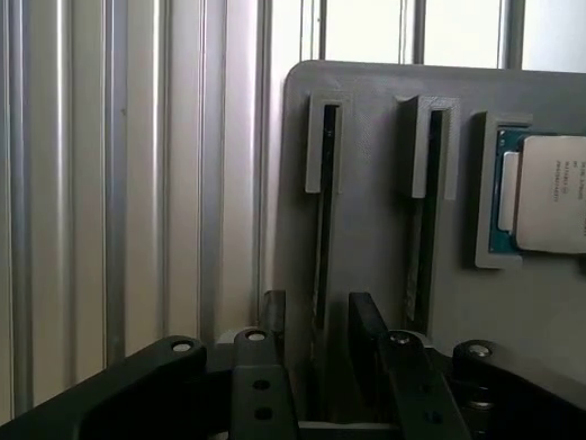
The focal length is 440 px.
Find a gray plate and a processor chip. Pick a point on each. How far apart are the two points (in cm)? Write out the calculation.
Gray plate: pixel (372, 133), depth ~ 17.2 cm
Processor chip: pixel (562, 194), depth ~ 15.7 cm
Offset in the image plane ~ 6.9 cm
Depth offset = 17.2 - 15.7 = 1.5 cm
Distance = sqrt(offset in the image plane**2 + depth offset**2) = sqrt(6.9**2 + 1.5**2) = 7.1 cm
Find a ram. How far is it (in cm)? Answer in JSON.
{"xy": [323, 234], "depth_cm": 16.7}
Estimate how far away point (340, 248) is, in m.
0.17
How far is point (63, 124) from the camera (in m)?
0.18
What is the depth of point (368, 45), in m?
0.18
